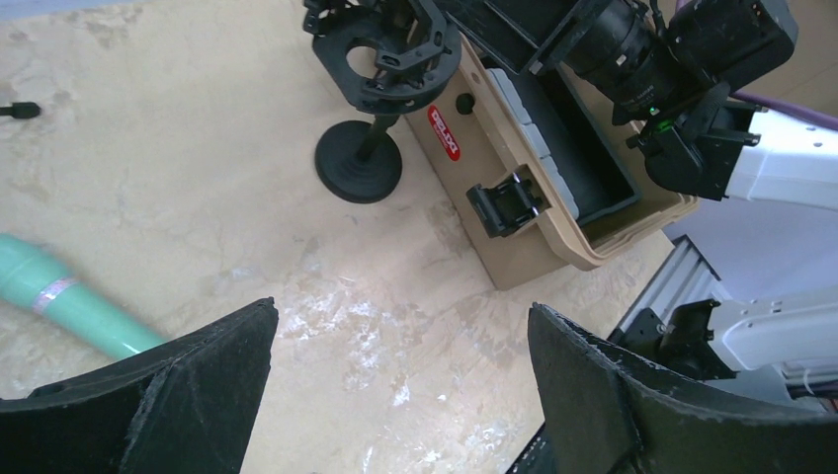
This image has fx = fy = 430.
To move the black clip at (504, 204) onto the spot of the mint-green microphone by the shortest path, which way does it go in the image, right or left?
left
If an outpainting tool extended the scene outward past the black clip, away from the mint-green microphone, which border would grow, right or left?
right
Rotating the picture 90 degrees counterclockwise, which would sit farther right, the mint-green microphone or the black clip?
the mint-green microphone
